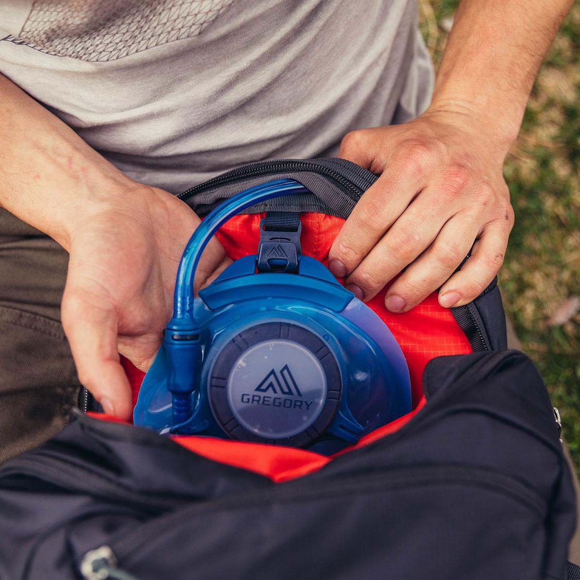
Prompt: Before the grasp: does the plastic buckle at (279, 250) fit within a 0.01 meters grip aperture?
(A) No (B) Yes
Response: A

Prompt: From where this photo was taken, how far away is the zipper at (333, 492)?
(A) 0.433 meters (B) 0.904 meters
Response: A

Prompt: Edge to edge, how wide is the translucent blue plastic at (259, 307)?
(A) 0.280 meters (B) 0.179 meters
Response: B

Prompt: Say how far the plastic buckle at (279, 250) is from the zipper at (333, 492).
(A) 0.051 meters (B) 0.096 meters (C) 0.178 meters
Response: C

